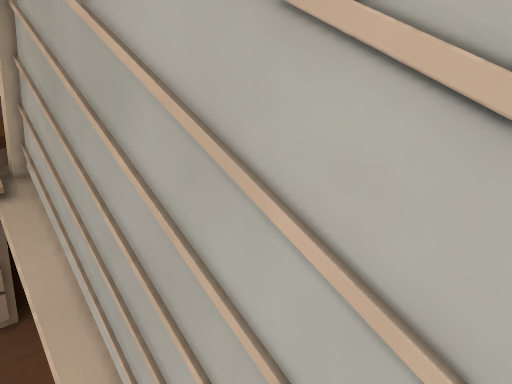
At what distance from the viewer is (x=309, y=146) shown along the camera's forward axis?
22.9cm

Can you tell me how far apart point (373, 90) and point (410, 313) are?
0.448 ft

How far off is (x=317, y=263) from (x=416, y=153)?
3.93 inches

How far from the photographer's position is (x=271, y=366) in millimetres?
296

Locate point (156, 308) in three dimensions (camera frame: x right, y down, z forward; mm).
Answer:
(-142, 167, 460)

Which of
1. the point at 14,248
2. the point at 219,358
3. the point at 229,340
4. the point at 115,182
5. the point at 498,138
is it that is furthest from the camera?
the point at 14,248

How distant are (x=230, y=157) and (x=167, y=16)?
0.169 meters

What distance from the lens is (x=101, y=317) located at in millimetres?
693

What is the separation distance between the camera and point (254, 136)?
267mm

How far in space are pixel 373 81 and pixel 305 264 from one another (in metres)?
0.141

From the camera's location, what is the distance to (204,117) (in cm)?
31.2

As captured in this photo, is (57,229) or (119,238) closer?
(119,238)

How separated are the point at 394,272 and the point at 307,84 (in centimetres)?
13.5

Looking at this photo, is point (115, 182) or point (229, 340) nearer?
point (229, 340)

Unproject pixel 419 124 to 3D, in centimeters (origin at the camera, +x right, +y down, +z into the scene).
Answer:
(8.8, -3.7, 17.4)

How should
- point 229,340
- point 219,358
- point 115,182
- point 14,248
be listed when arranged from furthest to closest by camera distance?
point 14,248
point 115,182
point 219,358
point 229,340

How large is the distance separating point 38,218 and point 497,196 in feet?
3.778

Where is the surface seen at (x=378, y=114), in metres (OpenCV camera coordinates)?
(0.072, -0.046, 0.189)

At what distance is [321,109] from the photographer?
0.709ft

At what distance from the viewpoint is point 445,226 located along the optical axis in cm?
17.4

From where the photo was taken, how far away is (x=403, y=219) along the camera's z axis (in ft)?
0.622

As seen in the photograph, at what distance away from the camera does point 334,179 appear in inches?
8.61
